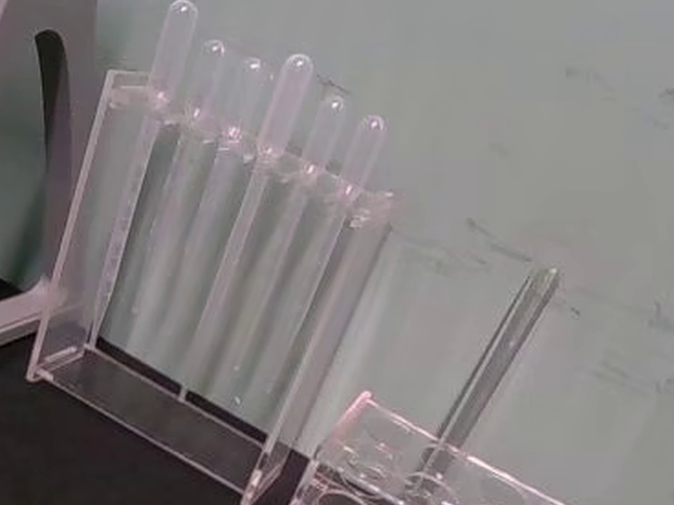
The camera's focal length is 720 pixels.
The picture puts point (83, 441) at a depth of 388 millimetres.
A straight line from point (178, 253) to point (83, 441) would be 128 millimetres long.
The estimated distance from point (43, 246) to point (8, 315) is 68 millimetres.
Point (8, 315) has a depth from the camera of 449 millimetres.
In this photo, of point (43, 246) and point (480, 343), the one closer to the camera is point (480, 343).
Measured from the camera, the farther of point (614, 319) and point (178, 253) is point (178, 253).
Measured from the camera, point (453, 419) is 413 millimetres away.
